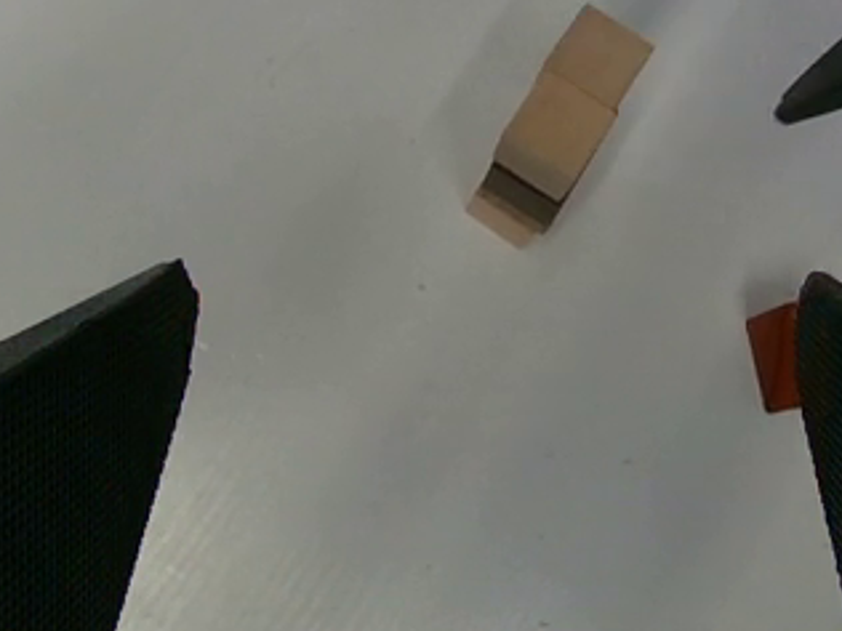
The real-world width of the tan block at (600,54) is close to 3 cm.
